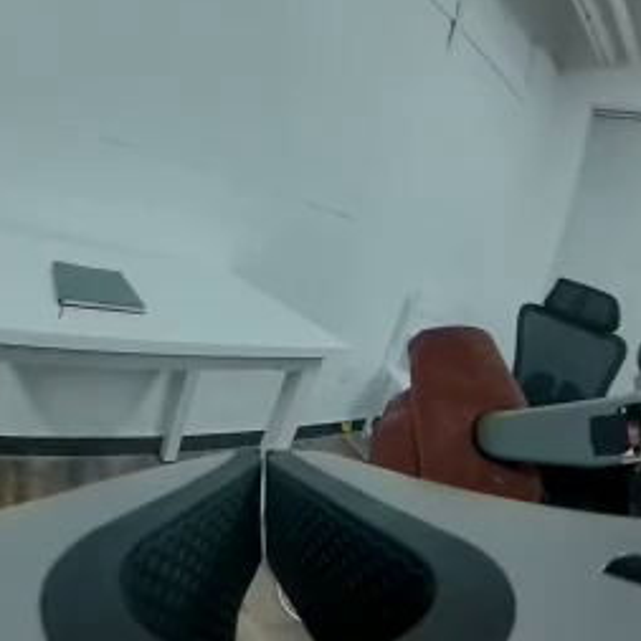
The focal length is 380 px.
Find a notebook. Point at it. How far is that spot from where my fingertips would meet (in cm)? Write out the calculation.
Where the fingertips would meet: pixel (292, 451), depth ≈ 11.0 cm
Notebook: pixel (102, 292), depth ≈ 73.2 cm
Forward = object depth - fingertip depth = 73.2 - 11.0 = 62.2 cm
Right of the fingertips ≈ -33.6 cm
Down from the fingertips ≈ -2.0 cm
Straight-line distance = √(forward² + right² + down²) = √(62.2² + (-33.6)² + (-2.0)²) = 70.7 cm
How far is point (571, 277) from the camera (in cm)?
255.9
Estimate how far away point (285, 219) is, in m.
1.514
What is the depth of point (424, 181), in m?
1.938
